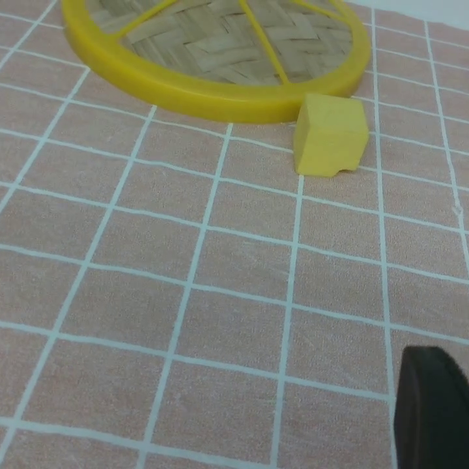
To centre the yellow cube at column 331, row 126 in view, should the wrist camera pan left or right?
Right.
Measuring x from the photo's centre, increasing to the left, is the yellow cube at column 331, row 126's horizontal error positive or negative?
Negative.
